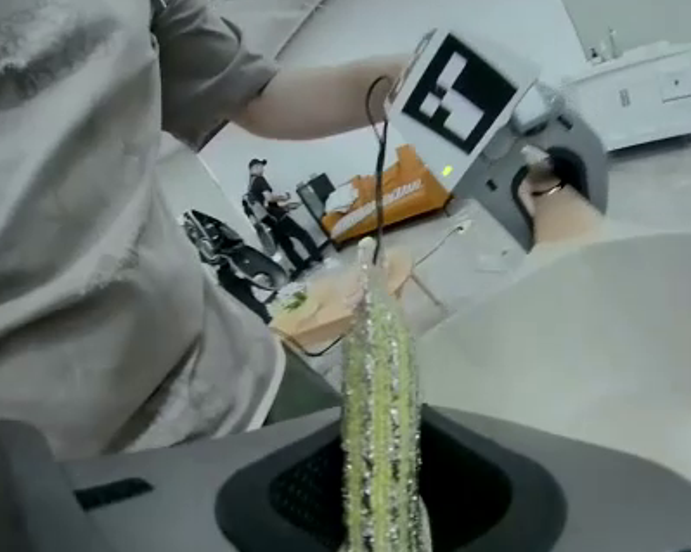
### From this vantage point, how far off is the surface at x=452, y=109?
13.0 centimetres

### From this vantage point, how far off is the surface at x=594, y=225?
13.6 centimetres

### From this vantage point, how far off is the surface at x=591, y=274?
12.8 centimetres

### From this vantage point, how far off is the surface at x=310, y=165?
372.1 centimetres

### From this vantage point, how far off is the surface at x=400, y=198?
280.5 centimetres

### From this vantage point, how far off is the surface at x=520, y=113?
13.0 centimetres

